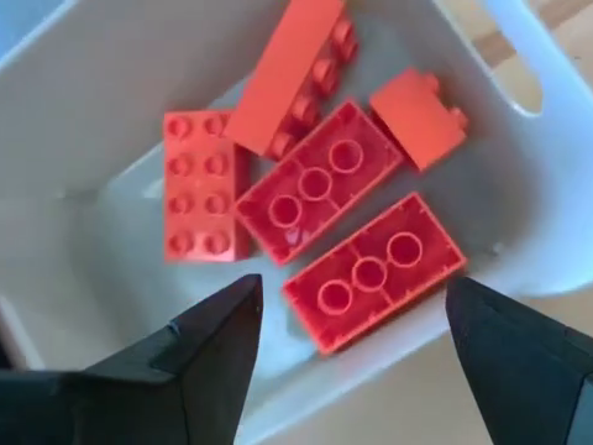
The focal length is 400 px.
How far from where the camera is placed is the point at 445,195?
0.17m

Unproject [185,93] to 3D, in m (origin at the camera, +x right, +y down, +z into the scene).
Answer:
(-0.050, -0.059, 0.186)

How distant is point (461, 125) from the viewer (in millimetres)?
133

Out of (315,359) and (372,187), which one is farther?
(315,359)

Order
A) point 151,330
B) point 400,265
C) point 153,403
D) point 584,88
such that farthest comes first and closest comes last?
point 151,330 > point 400,265 > point 584,88 > point 153,403

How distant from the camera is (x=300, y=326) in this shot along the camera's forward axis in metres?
0.18

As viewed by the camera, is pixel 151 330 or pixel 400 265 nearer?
pixel 400 265

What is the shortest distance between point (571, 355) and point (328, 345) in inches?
3.95

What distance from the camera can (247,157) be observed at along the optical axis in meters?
0.18

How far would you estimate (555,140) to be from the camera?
0.11 m

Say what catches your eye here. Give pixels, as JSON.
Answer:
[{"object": "white tray", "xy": [581, 211]}]

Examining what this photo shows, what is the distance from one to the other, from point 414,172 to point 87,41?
0.13m

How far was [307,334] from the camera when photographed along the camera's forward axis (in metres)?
0.18

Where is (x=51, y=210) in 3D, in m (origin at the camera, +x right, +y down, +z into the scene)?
(-0.120, -0.006, 0.204)

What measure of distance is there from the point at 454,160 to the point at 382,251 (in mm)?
52

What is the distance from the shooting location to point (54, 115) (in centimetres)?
16.9

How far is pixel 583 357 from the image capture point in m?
0.06

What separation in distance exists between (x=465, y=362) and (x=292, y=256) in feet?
0.27
